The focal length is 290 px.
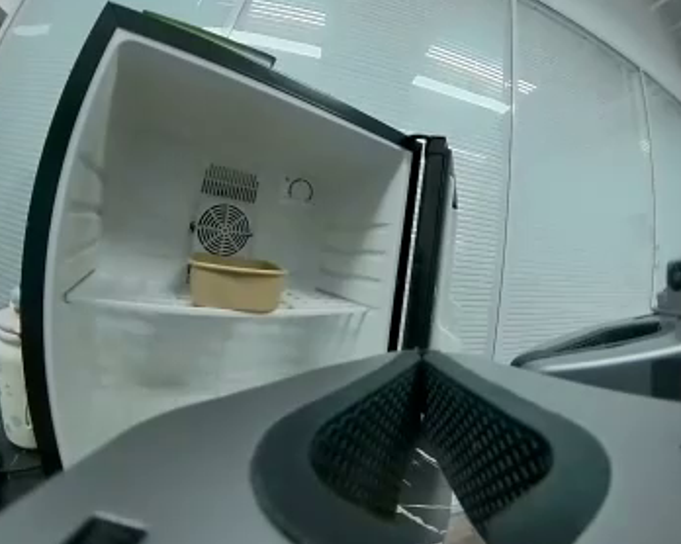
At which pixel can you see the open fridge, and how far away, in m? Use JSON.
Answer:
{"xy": [145, 163], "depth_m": 0.398}

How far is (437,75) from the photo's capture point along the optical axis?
0.88 metres

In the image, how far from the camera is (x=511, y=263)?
972 millimetres

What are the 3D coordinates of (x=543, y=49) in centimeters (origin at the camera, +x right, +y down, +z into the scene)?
(91.2, -102.7, 90.8)

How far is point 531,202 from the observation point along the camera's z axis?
964 mm

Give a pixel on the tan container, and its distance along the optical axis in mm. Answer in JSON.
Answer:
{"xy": [235, 282], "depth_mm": 331}

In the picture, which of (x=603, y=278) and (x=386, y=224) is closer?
(x=386, y=224)

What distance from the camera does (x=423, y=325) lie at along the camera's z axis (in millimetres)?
401

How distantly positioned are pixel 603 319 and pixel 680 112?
186.1 centimetres

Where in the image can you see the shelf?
[331,302]

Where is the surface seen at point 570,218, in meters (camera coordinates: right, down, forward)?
(0.965, -0.197, 0.992)

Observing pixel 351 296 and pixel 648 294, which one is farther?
pixel 648 294

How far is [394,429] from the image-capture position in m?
0.09

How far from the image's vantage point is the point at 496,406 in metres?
0.07

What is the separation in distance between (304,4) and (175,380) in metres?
1.16

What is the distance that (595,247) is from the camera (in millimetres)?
1022

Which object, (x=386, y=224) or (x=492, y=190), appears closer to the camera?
(x=386, y=224)

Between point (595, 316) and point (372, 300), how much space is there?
1.28 metres

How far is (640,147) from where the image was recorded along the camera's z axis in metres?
1.02

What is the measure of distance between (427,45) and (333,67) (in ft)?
1.27
